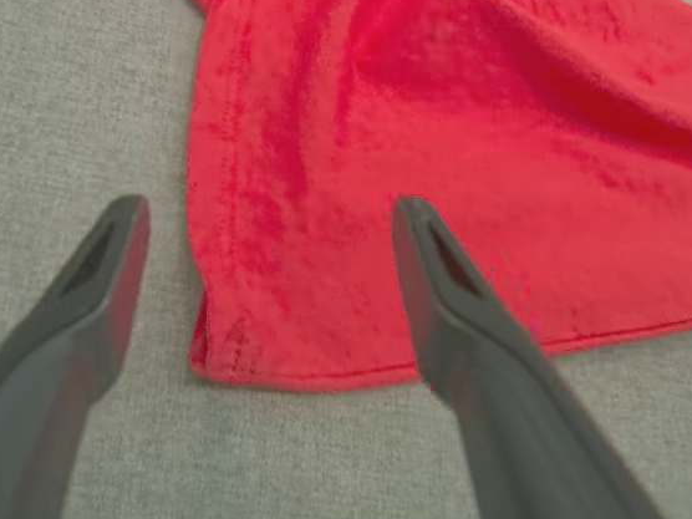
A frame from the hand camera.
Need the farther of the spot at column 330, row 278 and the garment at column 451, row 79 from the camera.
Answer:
garment at column 451, row 79
